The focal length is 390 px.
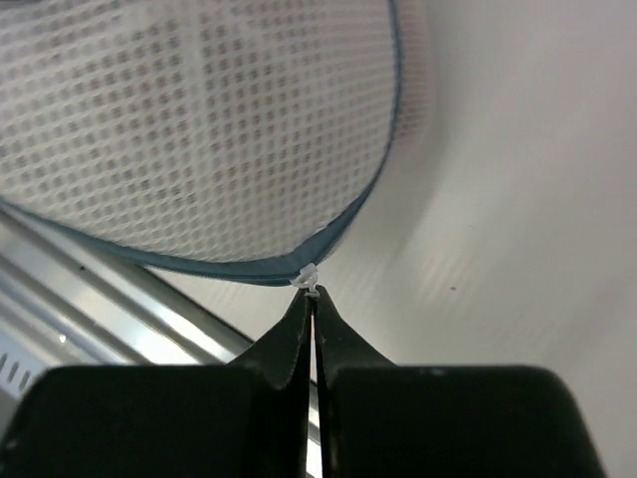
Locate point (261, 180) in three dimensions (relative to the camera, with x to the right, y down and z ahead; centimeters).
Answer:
(-1.7, -1.9, 12.3)

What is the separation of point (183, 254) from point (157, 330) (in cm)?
15.5

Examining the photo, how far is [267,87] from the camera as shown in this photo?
11.3 centimetres

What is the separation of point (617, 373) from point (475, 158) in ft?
0.44

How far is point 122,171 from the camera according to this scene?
0.10 metres

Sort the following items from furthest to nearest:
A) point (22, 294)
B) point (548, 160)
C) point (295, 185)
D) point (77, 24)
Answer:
1. point (22, 294)
2. point (548, 160)
3. point (295, 185)
4. point (77, 24)

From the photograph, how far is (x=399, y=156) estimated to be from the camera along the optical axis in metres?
0.21

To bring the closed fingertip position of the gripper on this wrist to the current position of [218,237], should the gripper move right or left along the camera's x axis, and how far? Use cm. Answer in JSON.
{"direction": "left", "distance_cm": 2.9}

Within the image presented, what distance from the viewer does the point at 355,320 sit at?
0.23 meters

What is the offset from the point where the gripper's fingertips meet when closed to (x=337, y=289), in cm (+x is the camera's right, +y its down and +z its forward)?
(1.4, 0.8, 7.8)

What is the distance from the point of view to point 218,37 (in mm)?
102

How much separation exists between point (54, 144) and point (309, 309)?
8.0cm

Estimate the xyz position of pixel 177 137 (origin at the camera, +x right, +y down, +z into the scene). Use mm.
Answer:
(-38, -28, 105)

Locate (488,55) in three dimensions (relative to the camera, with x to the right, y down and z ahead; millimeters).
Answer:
(89, -96, 199)

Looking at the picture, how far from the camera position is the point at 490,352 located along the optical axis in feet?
0.70

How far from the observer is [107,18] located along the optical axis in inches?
3.48

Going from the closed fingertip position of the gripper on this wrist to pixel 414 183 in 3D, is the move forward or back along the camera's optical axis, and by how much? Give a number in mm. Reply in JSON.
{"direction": "forward", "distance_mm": 64}

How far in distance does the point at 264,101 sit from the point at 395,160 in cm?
11.6

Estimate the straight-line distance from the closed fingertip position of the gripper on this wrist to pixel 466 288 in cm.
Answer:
10.5

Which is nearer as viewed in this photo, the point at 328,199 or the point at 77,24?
the point at 77,24

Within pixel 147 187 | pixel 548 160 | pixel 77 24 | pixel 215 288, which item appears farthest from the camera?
pixel 215 288

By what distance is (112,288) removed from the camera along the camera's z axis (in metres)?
0.26

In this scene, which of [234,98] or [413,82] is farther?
[413,82]

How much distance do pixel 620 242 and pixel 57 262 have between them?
34.0cm

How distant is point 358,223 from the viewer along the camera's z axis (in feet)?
0.72

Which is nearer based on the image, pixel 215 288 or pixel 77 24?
pixel 77 24

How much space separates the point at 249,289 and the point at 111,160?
147mm
